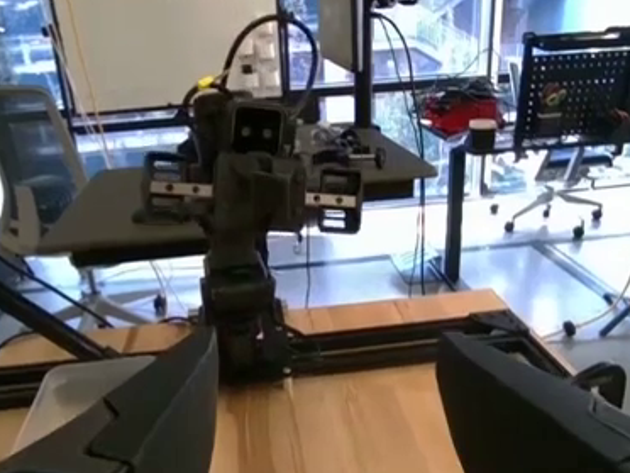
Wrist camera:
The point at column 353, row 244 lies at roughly 3302 mm from the camera.
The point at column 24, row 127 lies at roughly 2043 mm from the camera.
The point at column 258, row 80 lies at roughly 3236 mm from the camera.
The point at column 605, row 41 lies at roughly 2136 mm from the camera.
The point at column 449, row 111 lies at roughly 2625 mm from the camera.
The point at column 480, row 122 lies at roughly 2323 mm from the camera.
